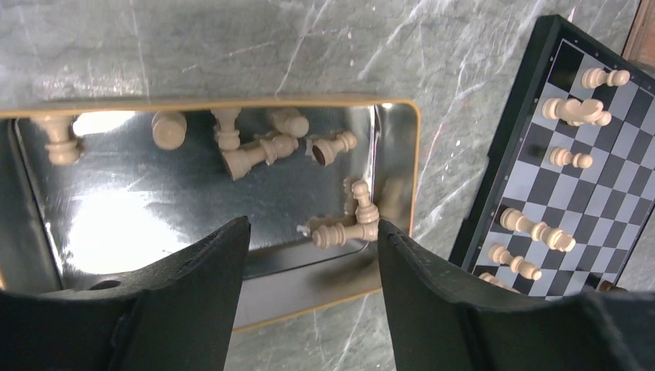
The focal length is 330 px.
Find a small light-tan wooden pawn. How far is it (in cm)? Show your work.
Pixel: (62, 148)
Endpoints: (51, 115), (61, 164)
Apparent span = √((61 − 51)² + (164 − 115)²) = 50 px
Physical span ≈ 2.2 cm
Depth = focal length × physical span ÷ apparent span = 330 × 2.2 ÷ 50 = 14.5 cm
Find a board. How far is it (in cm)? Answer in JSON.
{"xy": [592, 201], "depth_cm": 33.3}
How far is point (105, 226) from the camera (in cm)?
17.7
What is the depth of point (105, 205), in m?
0.174
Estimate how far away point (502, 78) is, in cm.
26.0
